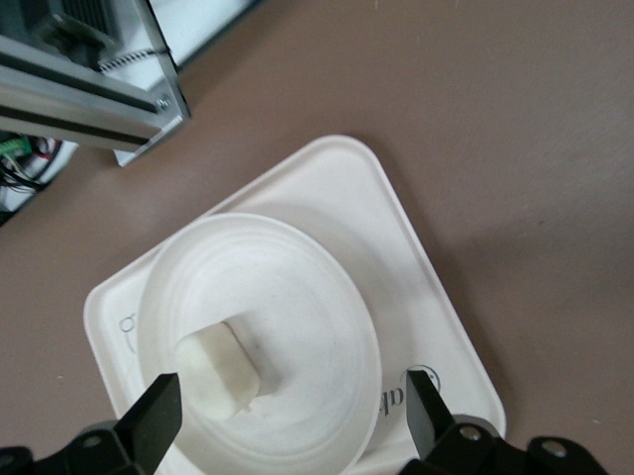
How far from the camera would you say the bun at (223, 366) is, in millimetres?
~267 mm.

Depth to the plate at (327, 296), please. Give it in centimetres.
~25.9 cm.

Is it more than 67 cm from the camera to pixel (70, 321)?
No.

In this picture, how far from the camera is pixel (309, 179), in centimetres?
~26.4 cm.

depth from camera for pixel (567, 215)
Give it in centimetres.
~20.8 cm.

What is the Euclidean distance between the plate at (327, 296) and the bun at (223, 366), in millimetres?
~89 mm.

